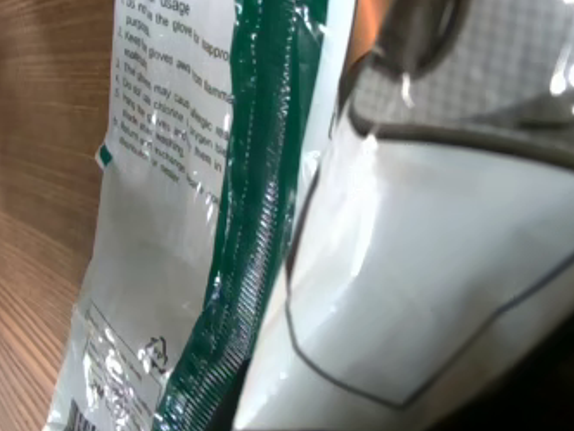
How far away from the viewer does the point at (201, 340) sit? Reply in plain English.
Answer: From where the picture was taken, the point at (201, 340) is about 5.0 in away.
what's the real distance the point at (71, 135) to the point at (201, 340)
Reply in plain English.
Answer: distance from the point at (71, 135) to the point at (201, 340) is roughly 3.6 in
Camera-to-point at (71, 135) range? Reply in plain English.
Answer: The depth at the point at (71, 135) is 7.1 in.
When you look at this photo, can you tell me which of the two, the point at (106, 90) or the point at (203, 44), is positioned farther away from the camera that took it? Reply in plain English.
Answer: Out of the point at (106, 90) and the point at (203, 44), the one further from the camera is the point at (106, 90).
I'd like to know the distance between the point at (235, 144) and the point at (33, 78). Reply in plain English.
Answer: The actual distance between the point at (235, 144) and the point at (33, 78) is close to 5.0 in.
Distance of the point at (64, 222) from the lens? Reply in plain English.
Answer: Along the camera's viewing axis, the point at (64, 222) is 7.6 in out.
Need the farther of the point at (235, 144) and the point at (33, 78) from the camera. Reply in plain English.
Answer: Measured from the camera, the farther of the point at (235, 144) and the point at (33, 78) is the point at (33, 78).
